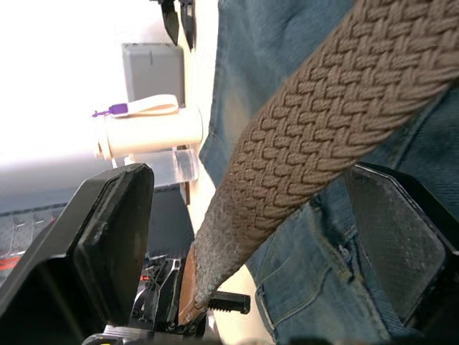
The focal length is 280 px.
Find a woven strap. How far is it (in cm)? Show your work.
Pixel: (323, 123)
Edges: (273, 96), (341, 171)
Size in the image = sqrt((341 - 273)**2 + (171 - 96)**2) = 101 px
True size ~ 2.5 cm
Depth = focal length * true size / size in the image = 280 * 2.5 / 101 = 6.9 cm
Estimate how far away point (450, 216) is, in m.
0.062
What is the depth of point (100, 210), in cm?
6.4
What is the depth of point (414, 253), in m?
0.063
